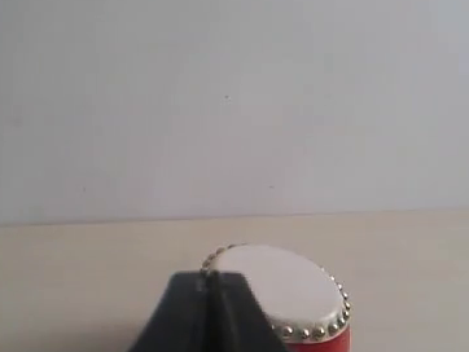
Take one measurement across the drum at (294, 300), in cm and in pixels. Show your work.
Physical size ≈ 12.1 cm
Edge pixels: (237, 245), (348, 351)
Size in the image = √((348 - 237)² + (351 - 245)²) = 153 px
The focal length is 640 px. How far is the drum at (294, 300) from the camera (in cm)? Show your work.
Depth = focal length · physical size / size in the image = 640 · 12.1 / 153 = 50.6 cm
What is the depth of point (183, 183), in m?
0.772
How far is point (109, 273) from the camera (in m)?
0.657
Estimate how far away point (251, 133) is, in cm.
77.9
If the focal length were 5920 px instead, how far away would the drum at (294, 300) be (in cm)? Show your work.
Depth = focal length · physical size / size in the image = 5920 · 12.1 / 153 = 468.2 cm
